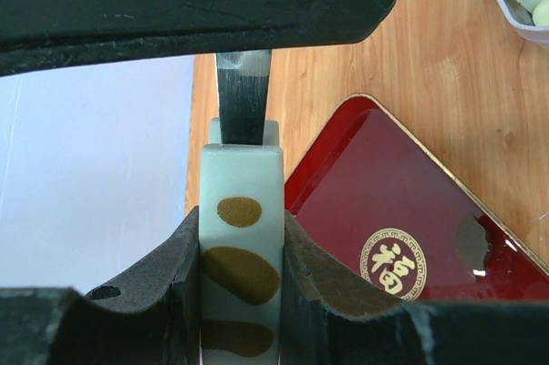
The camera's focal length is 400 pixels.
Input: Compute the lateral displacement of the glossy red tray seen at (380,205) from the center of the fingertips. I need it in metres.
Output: Close to 0.103 m right.
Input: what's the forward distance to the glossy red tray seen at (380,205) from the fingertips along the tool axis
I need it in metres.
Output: That'd be 0.088 m.
